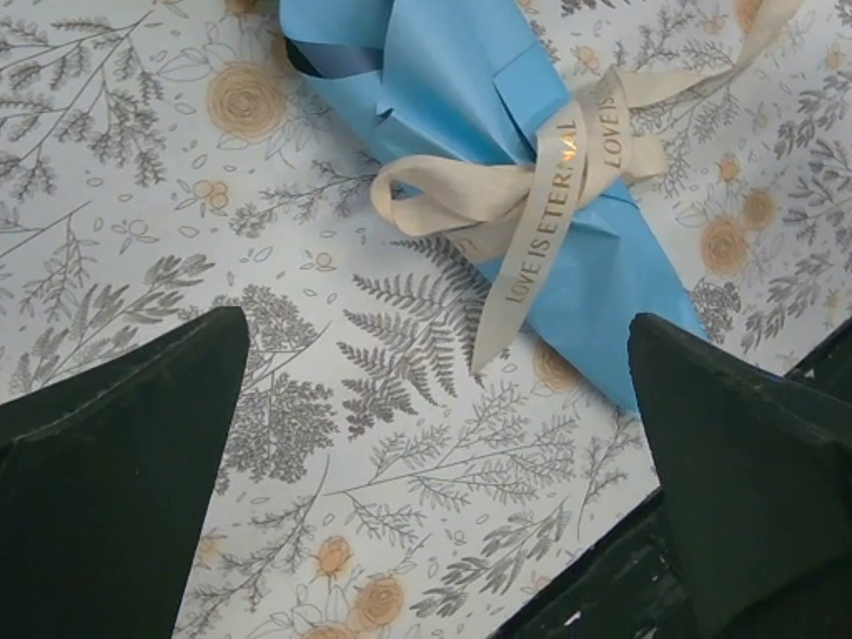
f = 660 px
Q1. What distance lies between the ribbon seen at column 511, row 213 and the tips of the gripper (mm)? No need to be exact. Format: JSON
A1. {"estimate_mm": 175}

